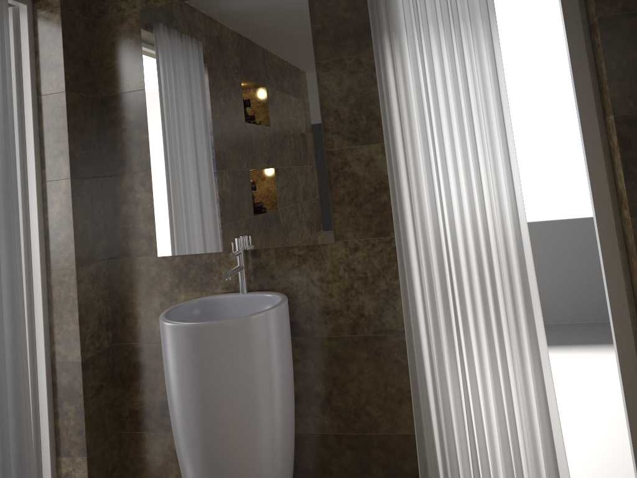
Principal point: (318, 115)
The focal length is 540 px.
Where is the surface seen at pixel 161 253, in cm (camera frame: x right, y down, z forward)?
(-66, 58, 226)

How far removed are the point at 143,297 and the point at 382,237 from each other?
106cm

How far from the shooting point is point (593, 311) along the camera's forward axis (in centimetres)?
416

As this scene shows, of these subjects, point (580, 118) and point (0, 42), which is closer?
point (0, 42)

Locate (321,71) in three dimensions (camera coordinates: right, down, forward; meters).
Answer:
(0.01, -0.17, 2.16)

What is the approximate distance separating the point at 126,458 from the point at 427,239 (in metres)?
1.57

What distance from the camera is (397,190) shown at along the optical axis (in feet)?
6.59

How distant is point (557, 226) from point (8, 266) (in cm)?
386

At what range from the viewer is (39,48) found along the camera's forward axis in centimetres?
226

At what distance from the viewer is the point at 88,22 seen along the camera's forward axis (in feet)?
7.95

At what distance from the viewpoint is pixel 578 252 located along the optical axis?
4.22m

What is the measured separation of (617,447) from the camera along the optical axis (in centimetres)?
243

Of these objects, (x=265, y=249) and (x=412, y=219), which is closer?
(x=412, y=219)

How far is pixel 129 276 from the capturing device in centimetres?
230

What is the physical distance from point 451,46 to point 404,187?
56 centimetres

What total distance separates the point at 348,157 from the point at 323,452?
112 cm

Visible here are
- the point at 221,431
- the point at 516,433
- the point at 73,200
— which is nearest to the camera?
the point at 221,431

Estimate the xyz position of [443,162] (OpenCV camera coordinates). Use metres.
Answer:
(0.46, 0.18, 1.98)

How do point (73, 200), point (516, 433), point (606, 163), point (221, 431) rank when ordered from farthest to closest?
point (73, 200) > point (606, 163) > point (516, 433) > point (221, 431)

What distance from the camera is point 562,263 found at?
4.24 metres

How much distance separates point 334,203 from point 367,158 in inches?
8.8

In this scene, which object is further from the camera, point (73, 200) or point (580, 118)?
point (73, 200)

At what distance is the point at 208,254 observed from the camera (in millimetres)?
2222
